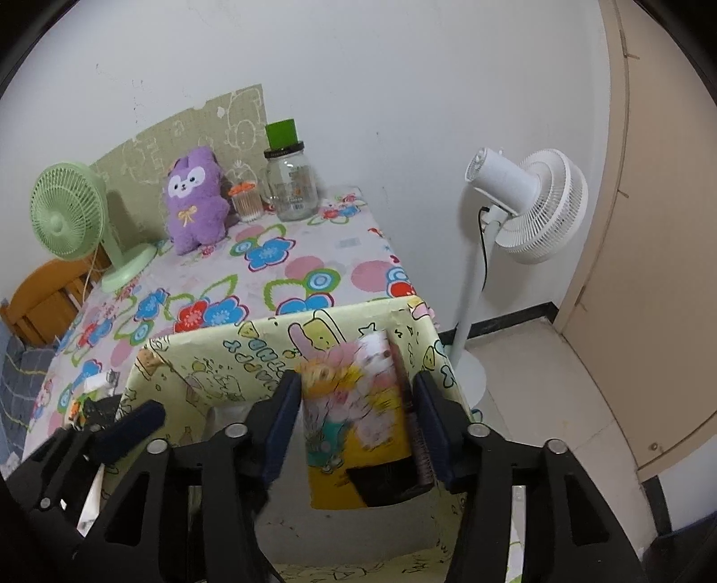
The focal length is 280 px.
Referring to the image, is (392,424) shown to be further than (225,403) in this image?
No

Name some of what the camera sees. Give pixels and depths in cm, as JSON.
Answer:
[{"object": "pale yellow cartoon-print box", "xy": [215, 354], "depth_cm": 16.3}, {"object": "purple plush toy", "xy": [197, 202], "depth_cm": 43.7}, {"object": "yellow cartoon-print pouch", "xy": [354, 413], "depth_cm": 10.3}, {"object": "white floor fan", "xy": [524, 206], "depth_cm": 48.2}]

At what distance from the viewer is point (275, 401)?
0.306 ft

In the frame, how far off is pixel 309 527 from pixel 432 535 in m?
0.081

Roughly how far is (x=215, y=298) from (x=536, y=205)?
24.22 inches

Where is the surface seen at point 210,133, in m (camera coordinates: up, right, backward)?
(0.374, -0.314, -0.447)

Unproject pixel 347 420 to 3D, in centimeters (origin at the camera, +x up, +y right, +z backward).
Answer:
(-4.4, -0.3, -10.2)

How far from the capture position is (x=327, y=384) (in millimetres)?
112

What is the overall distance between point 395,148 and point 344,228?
28.4cm

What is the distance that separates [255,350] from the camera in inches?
6.49

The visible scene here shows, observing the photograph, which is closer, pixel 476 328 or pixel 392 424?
pixel 392 424

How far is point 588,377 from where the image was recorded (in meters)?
0.875

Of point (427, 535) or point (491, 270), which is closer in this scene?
point (427, 535)

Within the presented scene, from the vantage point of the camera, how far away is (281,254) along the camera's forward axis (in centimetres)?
40.4

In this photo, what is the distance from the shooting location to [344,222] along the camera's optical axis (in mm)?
454

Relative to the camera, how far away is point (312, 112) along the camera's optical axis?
1.547 feet

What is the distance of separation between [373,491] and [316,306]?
0.784ft

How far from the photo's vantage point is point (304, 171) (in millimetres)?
435
